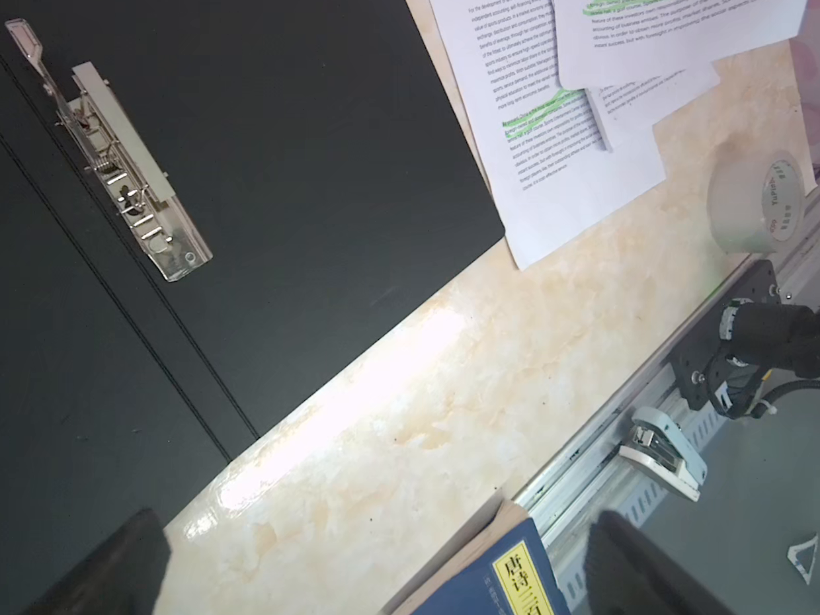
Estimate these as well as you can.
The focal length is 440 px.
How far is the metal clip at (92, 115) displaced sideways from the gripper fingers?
Around 14.6 cm left.

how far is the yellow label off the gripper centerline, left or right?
Roughly 11.3 cm right for the yellow label.

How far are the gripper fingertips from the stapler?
That's about 42.0 cm.

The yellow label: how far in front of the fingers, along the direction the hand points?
Still 15.2 cm.

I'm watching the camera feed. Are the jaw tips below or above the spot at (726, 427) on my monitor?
In the photo, the jaw tips are below the spot at (726, 427).

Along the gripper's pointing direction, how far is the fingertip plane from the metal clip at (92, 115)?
18.9 cm.

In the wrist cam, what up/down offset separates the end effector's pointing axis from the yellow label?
You need 25.4 cm down.

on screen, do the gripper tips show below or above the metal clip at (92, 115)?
In the picture, the gripper tips are below the metal clip at (92, 115).

